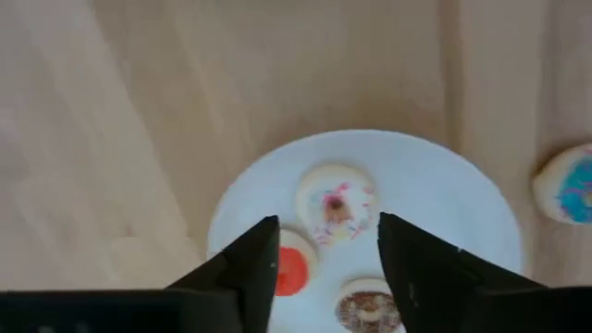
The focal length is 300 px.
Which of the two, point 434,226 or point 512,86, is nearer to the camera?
point 512,86

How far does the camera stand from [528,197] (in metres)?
0.200

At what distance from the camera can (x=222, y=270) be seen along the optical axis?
0.065 m

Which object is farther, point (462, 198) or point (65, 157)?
point (65, 157)

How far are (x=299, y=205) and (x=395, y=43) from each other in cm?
12.3

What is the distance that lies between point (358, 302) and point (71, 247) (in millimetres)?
269

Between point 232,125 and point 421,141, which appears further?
point 232,125

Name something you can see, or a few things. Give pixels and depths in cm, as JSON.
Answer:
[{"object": "red donut", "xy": [293, 269], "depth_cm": 22.7}, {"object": "white donut", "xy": [335, 203], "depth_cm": 21.3}, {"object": "brown donut", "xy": [369, 310], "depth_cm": 23.6}, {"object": "white plate", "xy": [462, 208], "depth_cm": 19.3}]

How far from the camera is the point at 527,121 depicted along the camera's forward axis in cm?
18.1

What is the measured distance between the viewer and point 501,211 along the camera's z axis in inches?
7.33

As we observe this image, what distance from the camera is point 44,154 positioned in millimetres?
242

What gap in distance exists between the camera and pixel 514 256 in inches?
7.92

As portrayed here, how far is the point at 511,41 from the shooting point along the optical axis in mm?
165

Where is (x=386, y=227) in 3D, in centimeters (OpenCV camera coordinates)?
(2.8, 1.8, 9.5)

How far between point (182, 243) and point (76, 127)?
4.88 inches

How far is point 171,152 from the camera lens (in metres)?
0.224

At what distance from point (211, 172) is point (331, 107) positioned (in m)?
0.102

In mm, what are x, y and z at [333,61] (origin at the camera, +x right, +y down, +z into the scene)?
(21, -66, 183)
